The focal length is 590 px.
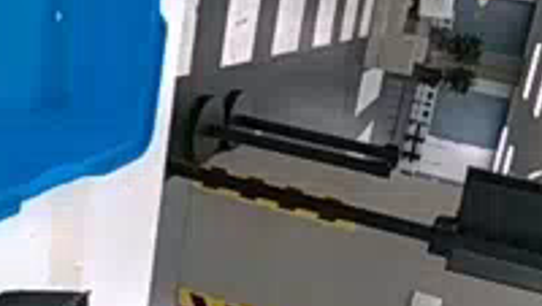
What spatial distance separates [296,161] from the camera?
3.059 m

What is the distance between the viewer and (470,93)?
1149.1 centimetres

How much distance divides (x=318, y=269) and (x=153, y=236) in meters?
2.020

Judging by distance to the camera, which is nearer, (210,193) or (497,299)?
(497,299)

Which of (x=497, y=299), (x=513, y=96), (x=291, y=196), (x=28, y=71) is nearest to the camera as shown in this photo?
(x=28, y=71)

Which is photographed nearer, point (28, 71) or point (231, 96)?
point (28, 71)

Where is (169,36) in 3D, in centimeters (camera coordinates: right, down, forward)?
(-11.4, -13.3, 66.7)

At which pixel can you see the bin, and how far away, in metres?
[25, 63], 0.462 metres

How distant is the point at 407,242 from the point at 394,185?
0.512 m

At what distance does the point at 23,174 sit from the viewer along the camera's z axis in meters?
0.398

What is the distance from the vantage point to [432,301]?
8.359 ft

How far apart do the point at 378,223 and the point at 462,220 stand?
0.248 meters

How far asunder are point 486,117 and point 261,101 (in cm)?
902.9

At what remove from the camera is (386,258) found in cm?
258.2

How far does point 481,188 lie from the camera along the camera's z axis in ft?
5.714

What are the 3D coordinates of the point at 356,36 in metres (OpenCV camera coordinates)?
(0.880, -1.197, 5.936)

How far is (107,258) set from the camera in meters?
0.654

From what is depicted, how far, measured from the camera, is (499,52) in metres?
11.160
